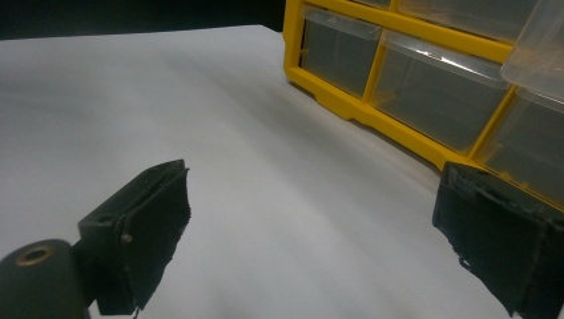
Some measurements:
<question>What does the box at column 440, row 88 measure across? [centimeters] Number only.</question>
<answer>10.8</answer>
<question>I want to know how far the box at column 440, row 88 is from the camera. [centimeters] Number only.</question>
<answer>25.6</answer>
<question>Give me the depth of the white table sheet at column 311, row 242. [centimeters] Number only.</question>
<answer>20.0</answer>
